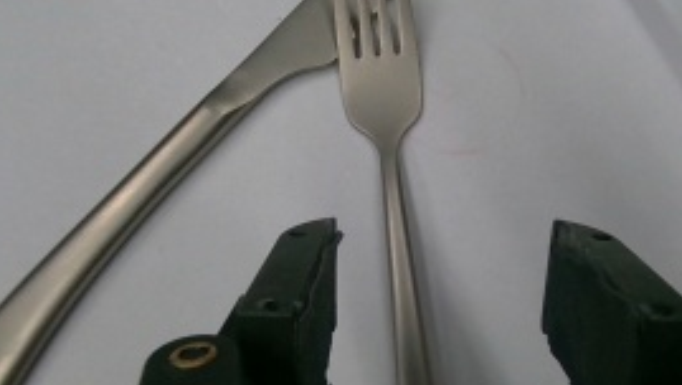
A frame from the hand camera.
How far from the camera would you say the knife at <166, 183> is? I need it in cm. 15.7 cm
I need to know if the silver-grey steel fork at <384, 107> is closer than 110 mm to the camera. No
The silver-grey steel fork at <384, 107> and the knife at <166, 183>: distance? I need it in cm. 6.5 cm
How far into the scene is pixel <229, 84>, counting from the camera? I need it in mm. 165 mm
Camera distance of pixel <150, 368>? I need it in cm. 6.6 cm
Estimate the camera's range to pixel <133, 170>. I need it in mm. 160 mm
